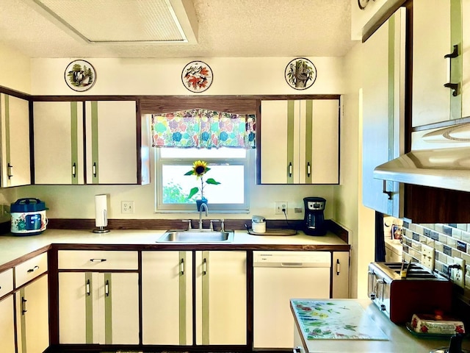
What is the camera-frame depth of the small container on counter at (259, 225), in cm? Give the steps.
Edge pixels: (258, 215), (258, 233)
Actual size parallel to the image plane: about 15.8 cm
Size in pixels = 233 - 215 = 18 px
Focal length: about 350 px
Distance = focal length * actual size / size in pixels = 350 * 15.8 / 18 = 307.2 cm
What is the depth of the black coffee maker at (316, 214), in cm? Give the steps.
Edge pixels: (314, 196), (314, 235)
Actual size parallel to the image plane: about 33.0 cm
Size in pixels = 235 - 196 = 39 px
Distance = focal length * actual size / size in pixels = 350 * 33.0 / 39 = 296.2 cm
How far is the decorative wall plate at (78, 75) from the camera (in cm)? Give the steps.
Edge pixels: (63, 75), (96, 75)
Actual size parallel to the image plane: about 28.0 cm
Size in pixels = 96 - 63 = 33 px
Distance = focal length * actual size / size in pixels = 350 * 28.0 / 33 = 297.0 cm
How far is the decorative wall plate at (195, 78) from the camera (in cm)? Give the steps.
Edge pixels: (197, 60), (197, 93)
Actual size parallel to the image plane: about 27.7 cm
Size in pixels = 93 - 60 = 33 px
Distance = focal length * actual size / size in pixels = 350 * 27.7 / 33 = 293.8 cm
